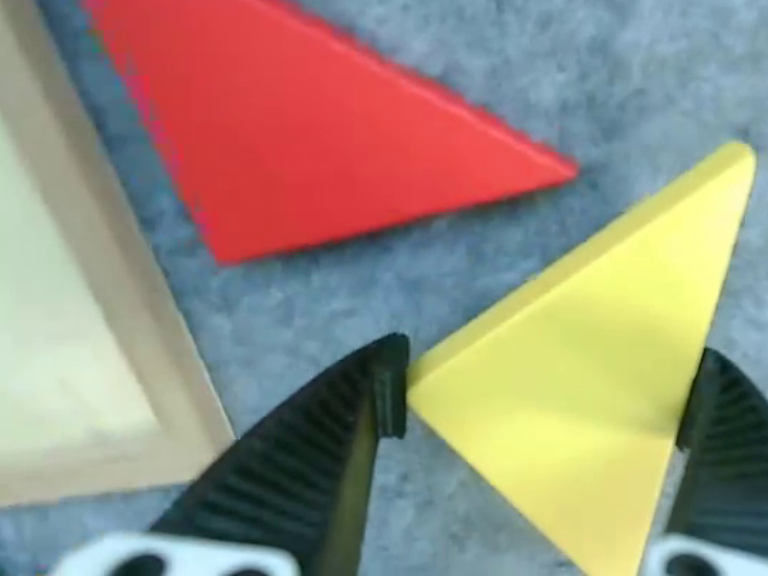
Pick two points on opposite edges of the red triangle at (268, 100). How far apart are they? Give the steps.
Actual size ~ 4.3 cm
Endpoints: (199, 226), (315, 17)
Size in the image = sqrt((315 - 199)**2 + (226 - 17)**2) = 239 px
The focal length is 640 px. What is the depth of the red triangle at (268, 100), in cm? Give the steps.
Distance from the camera = focal length * actual size / size in the image = 640 * 4.3 / 239 = 11.5 cm
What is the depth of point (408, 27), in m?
0.109
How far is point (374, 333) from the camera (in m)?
0.134
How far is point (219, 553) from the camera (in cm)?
7.2
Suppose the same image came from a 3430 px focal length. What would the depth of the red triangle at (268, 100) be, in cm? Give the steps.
Distance from the camera = focal length * actual size / size in the image = 3430 * 4.3 / 239 = 61.7 cm
